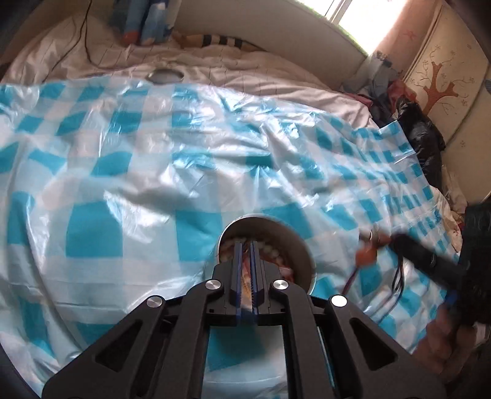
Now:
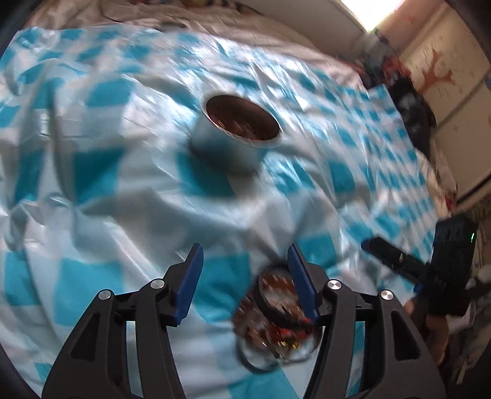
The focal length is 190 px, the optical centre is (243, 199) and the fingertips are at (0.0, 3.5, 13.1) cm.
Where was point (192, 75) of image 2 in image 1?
[194, 165]
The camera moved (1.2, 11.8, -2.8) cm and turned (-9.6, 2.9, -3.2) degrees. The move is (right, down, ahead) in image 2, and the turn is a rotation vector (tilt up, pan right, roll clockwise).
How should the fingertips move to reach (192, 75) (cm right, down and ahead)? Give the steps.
Match in image 1: (194, 165)
Lens distortion: too large to triangulate
Estimated depth ≈ 24.2 cm
Right of the camera ≈ -8.0 cm
Down from the camera ≈ -19.5 cm
Offset = (right, down, depth) - fingertips = (-8.0, -19.5, 24.2) - (0.0, 3.5, 13.1) = (-8.0, -23.0, 11.1) cm
Between the fingers? no
